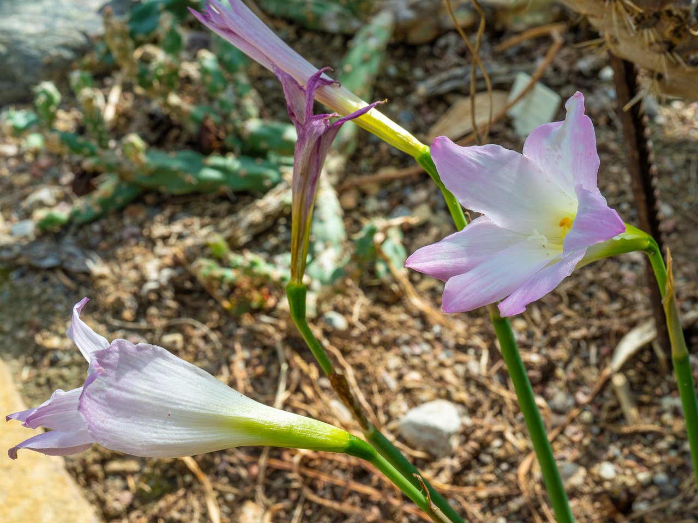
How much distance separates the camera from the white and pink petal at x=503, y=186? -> The white and pink petal at x=503, y=186 sits 214 mm from the camera.
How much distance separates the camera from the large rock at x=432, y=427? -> The large rock at x=432, y=427 sits 412 mm from the camera.
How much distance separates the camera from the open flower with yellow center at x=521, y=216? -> The open flower with yellow center at x=521, y=216 sits 216 mm from the camera.
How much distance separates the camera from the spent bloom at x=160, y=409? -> The spent bloom at x=160, y=409 sits 195 mm from the camera.
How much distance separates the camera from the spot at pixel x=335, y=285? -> The spot at pixel x=335, y=285 sits 488 mm from the camera.
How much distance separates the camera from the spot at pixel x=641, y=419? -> The spot at pixel x=641, y=419 sits 404 mm from the camera.
